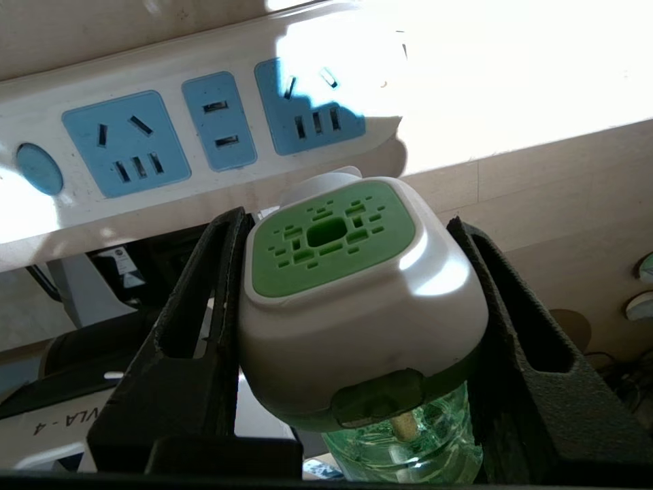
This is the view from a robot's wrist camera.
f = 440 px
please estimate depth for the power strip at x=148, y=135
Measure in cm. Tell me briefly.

Around 15.8cm.

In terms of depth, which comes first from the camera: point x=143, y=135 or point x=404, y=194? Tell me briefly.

Point x=404, y=194, by the look of it.

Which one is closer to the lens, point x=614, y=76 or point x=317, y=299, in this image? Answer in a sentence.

Point x=317, y=299 is closest.

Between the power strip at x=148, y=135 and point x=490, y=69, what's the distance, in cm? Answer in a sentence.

My estimate is 14.2cm.

